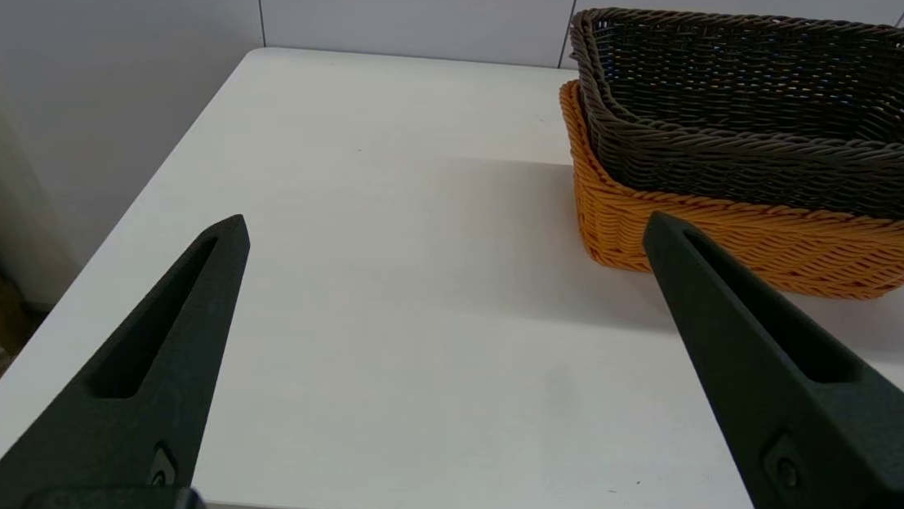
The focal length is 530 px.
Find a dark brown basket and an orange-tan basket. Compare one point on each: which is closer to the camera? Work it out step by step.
Dark brown basket: at (754, 109), depth ~ 46.0 cm
Orange-tan basket: at (830, 254), depth ~ 35.2 cm
Comparison: 35.2 < 46.0
Answer: orange-tan basket
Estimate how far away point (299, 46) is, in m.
0.700
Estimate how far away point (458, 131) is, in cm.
56.1
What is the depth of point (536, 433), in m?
0.302
